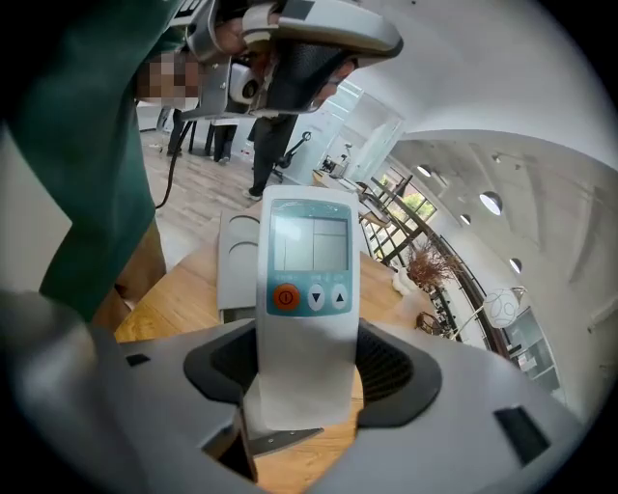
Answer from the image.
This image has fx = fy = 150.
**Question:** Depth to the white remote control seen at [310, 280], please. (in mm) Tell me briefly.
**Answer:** The range from the camera to the white remote control seen at [310, 280] is 86 mm.

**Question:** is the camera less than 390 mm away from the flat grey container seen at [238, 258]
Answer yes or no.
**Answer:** yes

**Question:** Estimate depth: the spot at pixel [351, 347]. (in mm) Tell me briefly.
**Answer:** The distance from the camera to the spot at pixel [351, 347] is 86 mm.

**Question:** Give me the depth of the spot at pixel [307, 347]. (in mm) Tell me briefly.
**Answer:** The spot at pixel [307, 347] sits 82 mm from the camera.

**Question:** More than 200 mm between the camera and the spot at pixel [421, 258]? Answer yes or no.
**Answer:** yes

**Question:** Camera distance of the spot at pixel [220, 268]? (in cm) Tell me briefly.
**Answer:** The spot at pixel [220, 268] lies at roughly 21.6 cm from the camera.

